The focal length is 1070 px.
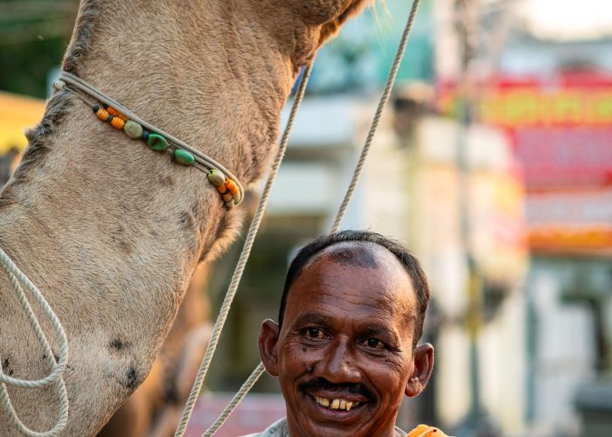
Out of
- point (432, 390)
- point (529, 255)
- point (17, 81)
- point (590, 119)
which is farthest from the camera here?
point (529, 255)

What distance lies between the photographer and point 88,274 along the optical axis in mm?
1847

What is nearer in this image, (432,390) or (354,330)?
(354,330)

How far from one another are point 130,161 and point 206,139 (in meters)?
0.15

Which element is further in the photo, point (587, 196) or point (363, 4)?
point (587, 196)

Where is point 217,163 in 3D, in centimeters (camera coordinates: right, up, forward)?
(-17, 10, 200)

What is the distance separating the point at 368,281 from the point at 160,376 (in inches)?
131

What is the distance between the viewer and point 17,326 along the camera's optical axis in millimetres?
1799

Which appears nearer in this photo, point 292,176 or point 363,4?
point 363,4

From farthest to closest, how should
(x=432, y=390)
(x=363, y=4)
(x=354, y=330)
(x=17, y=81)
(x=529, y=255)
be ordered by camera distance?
(x=529, y=255) > (x=17, y=81) > (x=432, y=390) > (x=363, y=4) > (x=354, y=330)

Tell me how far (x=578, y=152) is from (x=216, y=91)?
1652 cm

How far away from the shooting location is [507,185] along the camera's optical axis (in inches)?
555

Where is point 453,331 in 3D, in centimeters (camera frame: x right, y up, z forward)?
(168, -129, 1216)

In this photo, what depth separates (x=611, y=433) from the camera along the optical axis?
11.6 m

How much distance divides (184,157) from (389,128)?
9440 millimetres

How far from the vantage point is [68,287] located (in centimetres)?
184

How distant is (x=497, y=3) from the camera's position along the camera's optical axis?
1188 centimetres

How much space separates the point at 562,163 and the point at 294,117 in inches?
636

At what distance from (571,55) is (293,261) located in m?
25.4

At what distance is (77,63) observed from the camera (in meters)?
1.98

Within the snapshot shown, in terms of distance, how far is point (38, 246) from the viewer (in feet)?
6.08

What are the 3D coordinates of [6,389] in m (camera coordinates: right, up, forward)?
(-0.50, -0.28, 1.77)

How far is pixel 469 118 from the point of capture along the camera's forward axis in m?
11.8
